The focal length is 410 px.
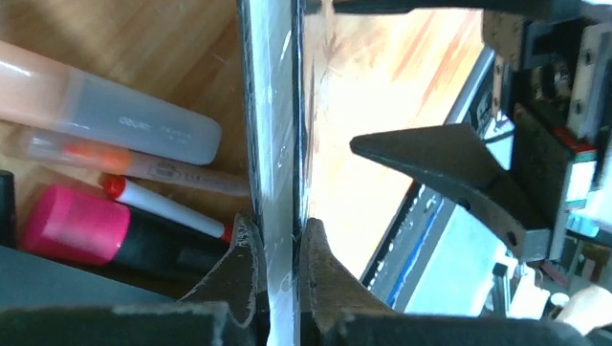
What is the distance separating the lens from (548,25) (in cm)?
18.0

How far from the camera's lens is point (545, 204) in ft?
0.625

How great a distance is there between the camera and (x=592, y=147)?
16.5 centimetres

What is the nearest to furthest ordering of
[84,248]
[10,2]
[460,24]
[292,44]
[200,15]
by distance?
1. [292,44]
2. [10,2]
3. [84,248]
4. [200,15]
5. [460,24]

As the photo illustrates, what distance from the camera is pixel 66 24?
0.483ft

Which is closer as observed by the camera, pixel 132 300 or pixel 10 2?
pixel 10 2

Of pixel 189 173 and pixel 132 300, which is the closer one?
pixel 132 300

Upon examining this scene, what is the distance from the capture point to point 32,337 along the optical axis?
0.032 m

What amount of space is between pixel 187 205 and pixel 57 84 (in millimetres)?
92

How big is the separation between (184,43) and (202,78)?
0.064 ft

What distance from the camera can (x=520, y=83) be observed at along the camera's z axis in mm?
213

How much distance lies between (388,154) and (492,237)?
637 mm

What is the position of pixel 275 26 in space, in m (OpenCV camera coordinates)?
(-0.007, -0.036, 0.100)

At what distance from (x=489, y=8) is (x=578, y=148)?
0.066 metres

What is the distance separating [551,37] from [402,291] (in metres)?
0.359

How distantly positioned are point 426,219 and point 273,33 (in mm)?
432

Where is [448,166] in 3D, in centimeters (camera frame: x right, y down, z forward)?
(7.9, -0.3, 23.1)

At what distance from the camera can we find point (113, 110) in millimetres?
153

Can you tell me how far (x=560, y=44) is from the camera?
182 mm

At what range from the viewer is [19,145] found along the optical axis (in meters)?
0.145

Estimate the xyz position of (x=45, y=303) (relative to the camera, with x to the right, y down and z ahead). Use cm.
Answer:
(-9.2, 4.6, 14.1)

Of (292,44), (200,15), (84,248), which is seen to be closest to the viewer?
(292,44)
